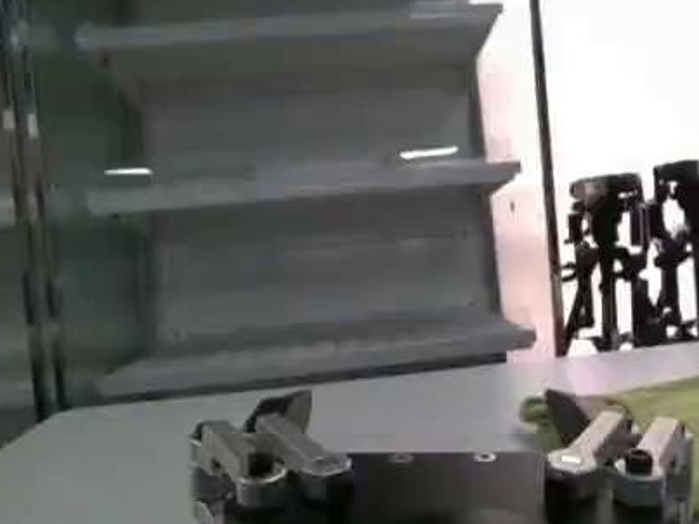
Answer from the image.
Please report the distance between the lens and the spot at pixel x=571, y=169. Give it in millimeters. Approx. 1732 millimeters
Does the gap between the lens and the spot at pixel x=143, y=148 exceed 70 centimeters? Yes
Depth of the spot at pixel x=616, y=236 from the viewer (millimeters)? Approx. 1321 millimeters
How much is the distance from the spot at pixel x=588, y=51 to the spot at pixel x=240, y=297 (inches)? Approx. 51.3 inches
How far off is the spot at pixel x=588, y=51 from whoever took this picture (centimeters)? Approx. 174.3 centimeters
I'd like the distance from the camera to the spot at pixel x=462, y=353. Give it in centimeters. Approx. 117.7 centimeters
